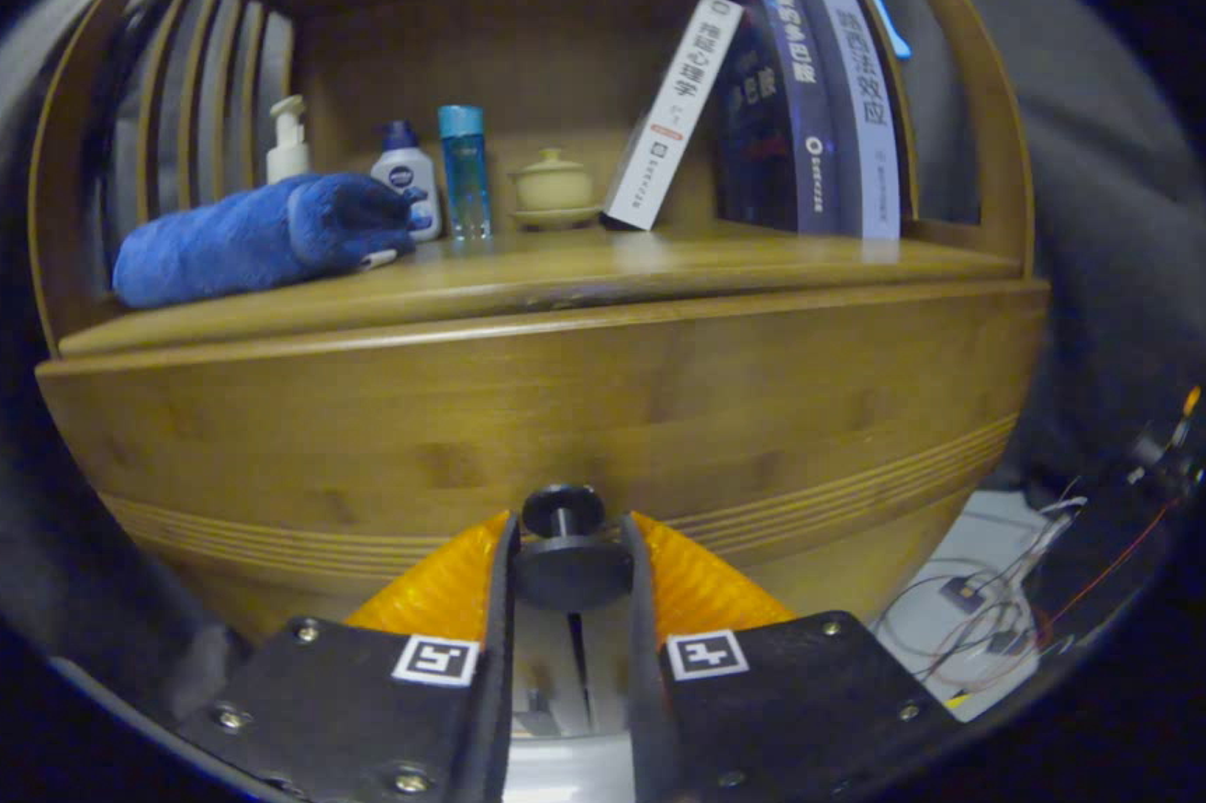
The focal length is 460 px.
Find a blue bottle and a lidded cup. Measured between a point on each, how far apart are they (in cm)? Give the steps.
Blue bottle: pixel (463, 169), depth: about 36.7 cm
Lidded cup: pixel (554, 189), depth: about 35.7 cm
Offset across the image: about 8.6 cm
Depth offset = 36.7 - 35.7 = 1.0 cm
Straight-line distance = sqrt(offset across the image^2 + depth offset^2) = sqrt(8.6^2 + 1.0^2) = 8.7 cm
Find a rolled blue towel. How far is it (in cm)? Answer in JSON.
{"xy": [260, 235], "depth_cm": 17.6}
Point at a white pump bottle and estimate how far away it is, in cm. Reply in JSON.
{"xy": [287, 141], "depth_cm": 31.9}
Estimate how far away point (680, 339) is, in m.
0.137
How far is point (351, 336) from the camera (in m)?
0.132
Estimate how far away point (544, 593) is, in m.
0.113
